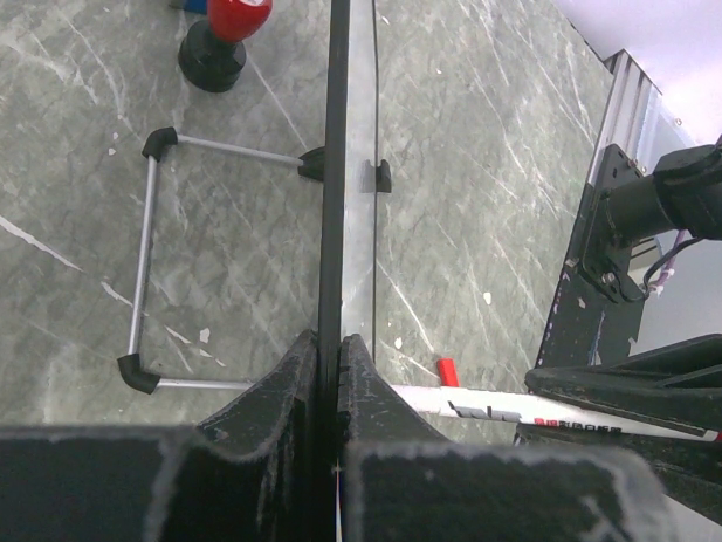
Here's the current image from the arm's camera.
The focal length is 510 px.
[request] Sideways, where's the red cap at pixel 229,28 compared to the fingertips?
[1] right: 6.8 cm [2] left: 6.8 cm
[reply] [2] left: 6.8 cm
[request] How far from the camera would you say the red cap at pixel 229,28 is?
[1] 13.9 cm [2] 20.1 cm [3] 29.1 cm [4] 9.6 cm
[reply] [3] 29.1 cm
